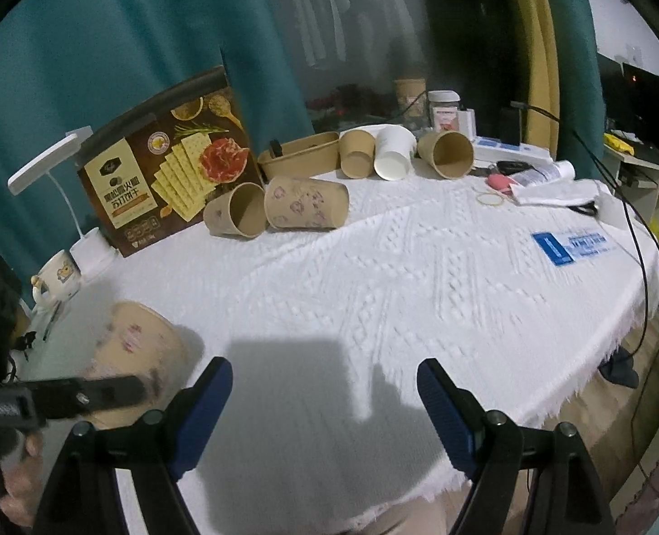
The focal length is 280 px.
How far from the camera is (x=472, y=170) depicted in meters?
0.379

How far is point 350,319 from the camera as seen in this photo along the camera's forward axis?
0.221 meters

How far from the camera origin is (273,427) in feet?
0.526

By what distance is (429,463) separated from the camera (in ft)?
0.398

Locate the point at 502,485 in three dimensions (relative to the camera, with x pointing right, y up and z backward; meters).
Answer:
(0.042, -0.050, -0.040)

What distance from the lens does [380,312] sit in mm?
220

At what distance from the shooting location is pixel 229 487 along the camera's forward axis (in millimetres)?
128

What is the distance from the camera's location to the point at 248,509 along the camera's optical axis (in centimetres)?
11.5

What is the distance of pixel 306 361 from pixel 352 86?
3.756 ft

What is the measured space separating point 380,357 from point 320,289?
0.094m

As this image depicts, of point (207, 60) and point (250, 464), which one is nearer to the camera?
point (250, 464)

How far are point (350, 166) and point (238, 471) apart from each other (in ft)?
1.411

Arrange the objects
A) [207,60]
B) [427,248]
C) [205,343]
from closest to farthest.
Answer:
1. [205,343]
2. [427,248]
3. [207,60]

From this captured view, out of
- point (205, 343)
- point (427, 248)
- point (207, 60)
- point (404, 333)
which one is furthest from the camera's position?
point (207, 60)

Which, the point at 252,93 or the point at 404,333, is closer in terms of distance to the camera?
the point at 404,333

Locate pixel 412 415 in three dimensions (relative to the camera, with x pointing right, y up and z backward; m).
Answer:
(0.052, -0.090, -0.148)

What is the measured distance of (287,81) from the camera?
1.498 feet

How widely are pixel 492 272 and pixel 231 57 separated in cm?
57.1

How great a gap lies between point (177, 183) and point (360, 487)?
0.504 metres

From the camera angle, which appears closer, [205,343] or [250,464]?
[250,464]

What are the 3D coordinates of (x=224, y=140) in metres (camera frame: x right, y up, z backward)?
(-0.177, 0.219, -0.415)

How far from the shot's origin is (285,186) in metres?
0.317

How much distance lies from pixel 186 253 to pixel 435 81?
118.5 cm
